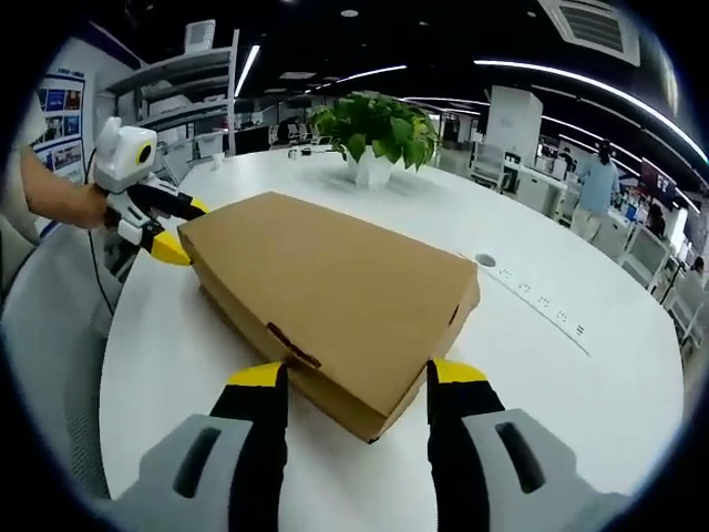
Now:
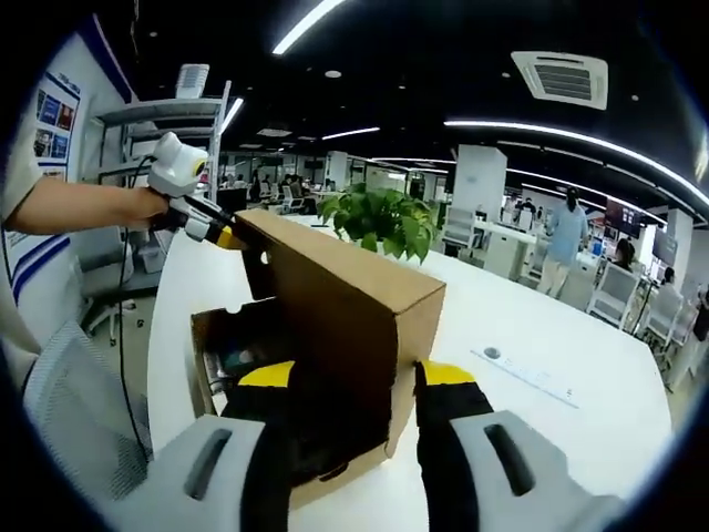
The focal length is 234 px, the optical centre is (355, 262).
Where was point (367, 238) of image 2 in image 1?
[355, 140]
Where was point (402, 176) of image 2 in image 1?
[436, 117]
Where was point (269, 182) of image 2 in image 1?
[297, 123]
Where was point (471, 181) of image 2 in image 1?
[505, 124]
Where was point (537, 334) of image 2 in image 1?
[550, 258]
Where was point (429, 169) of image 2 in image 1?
[463, 110]
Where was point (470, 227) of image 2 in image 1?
[500, 166]
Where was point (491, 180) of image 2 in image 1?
[525, 125]
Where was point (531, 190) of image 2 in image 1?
[568, 142]
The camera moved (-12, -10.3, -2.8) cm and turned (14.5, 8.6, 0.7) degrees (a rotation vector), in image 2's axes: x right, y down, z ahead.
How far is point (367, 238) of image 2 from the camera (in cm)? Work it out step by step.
Match in image 1: (355, 140)
Lens distortion: too large to triangulate
Estimated depth ≈ 60.7 cm
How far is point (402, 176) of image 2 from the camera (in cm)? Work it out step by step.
Match in image 1: (436, 117)
Lens distortion: too large to triangulate
Estimated depth ≈ 559.2 cm
